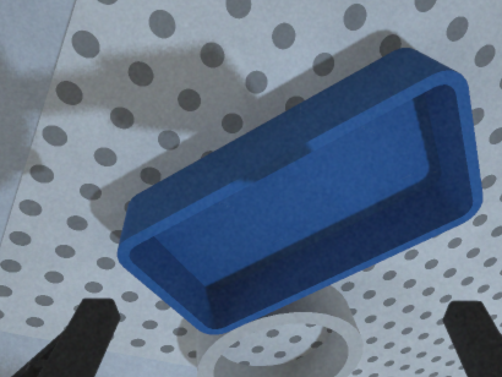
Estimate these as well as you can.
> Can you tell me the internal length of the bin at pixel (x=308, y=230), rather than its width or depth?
124 millimetres.
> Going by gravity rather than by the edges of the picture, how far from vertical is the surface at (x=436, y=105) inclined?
0 deg.
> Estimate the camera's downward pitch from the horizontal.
57 deg.
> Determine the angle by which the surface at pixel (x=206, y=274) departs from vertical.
90 deg.
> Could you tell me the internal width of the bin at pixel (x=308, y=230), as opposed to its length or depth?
60 millimetres.
